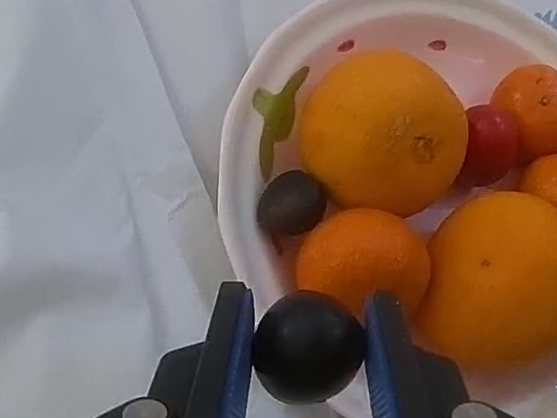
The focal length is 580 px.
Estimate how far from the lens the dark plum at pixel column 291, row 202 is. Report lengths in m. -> Roughly 0.199 metres from the viewpoint.
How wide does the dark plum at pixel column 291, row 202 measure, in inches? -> Close to 1.0 inches.
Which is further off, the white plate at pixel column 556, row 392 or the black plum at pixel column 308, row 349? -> My answer is the white plate.
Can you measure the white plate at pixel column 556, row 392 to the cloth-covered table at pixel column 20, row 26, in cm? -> Just about 25.6 centimetres.
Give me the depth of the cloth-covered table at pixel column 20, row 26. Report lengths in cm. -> 20.5 centimetres.
